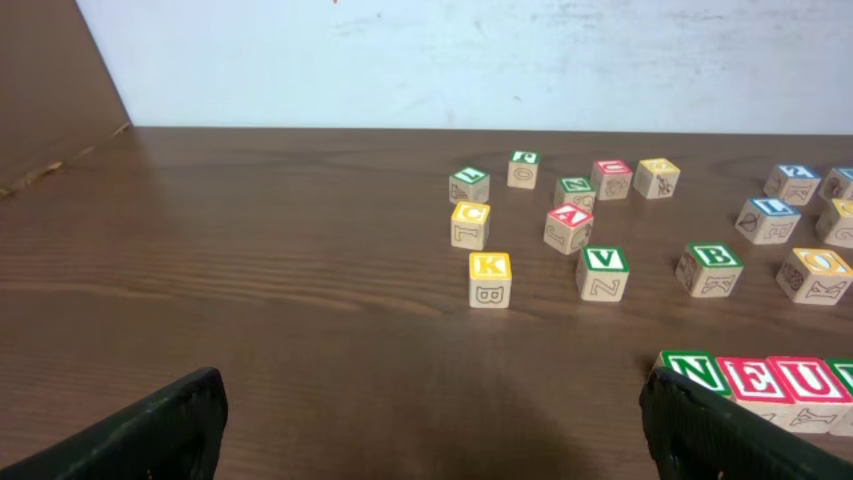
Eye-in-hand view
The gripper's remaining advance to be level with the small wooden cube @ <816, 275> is 19.3 centimeters.
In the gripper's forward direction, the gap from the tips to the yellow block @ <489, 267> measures 20.9 centimeters.
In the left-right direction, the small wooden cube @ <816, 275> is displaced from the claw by 27.6 centimeters right.
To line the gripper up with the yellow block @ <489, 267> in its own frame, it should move 4.5 centimeters right and 8.7 centimeters down.
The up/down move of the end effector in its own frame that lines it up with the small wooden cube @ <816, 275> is 8.5 centimeters down.
